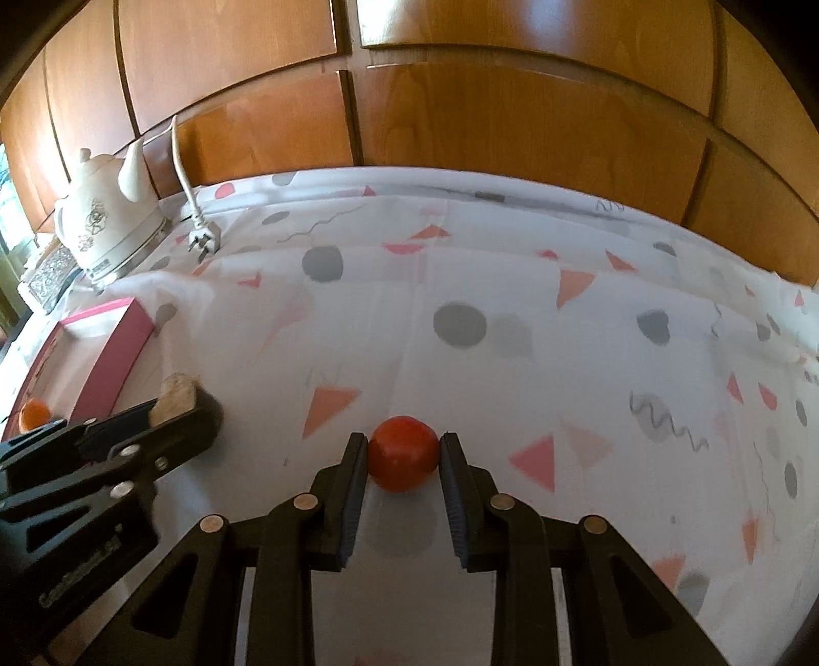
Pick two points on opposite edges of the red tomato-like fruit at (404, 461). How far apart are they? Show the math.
True size ~ 3.0 cm
Edges: (404, 415), (404, 492)
Size in pixels = 492 - 415 = 77 px
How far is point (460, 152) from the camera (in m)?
0.27
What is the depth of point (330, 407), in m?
0.15
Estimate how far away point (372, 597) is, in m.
0.09
